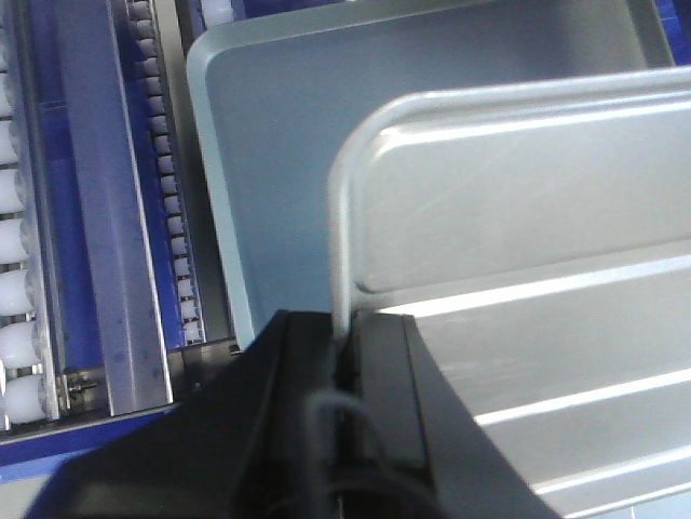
**Question:** distance camera point <39, 356>
(Unit: millimetres)
**Answer:** 326

**Question:** Who's closer to the camera, point <583, 105> or point <77, 466>?
**Answer:** point <77, 466>

**Question:** How far is point <41, 376> from me, looking through this camera, in millimetres?
**Answer:** 323

**Question:** depth check: point <412, 380> beyond point <618, 389>?
**Answer:** No

